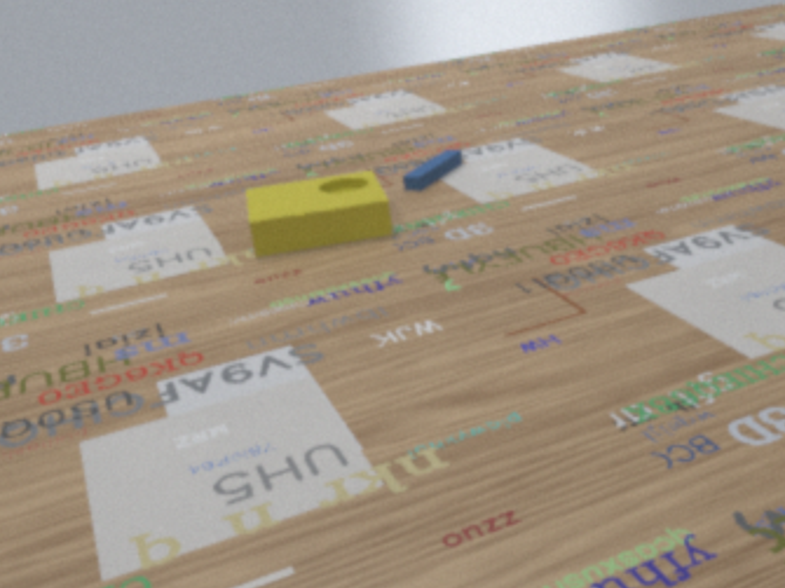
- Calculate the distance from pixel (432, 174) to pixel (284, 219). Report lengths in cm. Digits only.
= 12.8
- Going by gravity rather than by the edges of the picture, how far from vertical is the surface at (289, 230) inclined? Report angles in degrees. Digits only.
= 0
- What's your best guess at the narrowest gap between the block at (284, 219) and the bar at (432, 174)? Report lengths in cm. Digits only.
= 2.5
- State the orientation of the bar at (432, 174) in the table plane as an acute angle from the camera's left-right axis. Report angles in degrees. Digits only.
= 60
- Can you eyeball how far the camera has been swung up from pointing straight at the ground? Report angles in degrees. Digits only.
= 67
